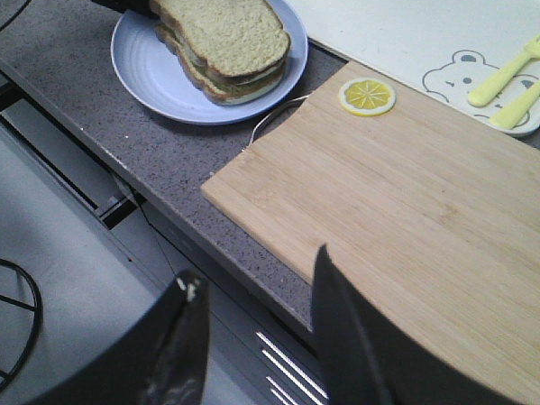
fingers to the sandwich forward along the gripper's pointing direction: 41.9 cm
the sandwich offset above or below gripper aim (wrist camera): up 4.6 cm
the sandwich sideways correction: left 3.0 cm
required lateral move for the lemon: right
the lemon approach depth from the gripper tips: 37.0 cm
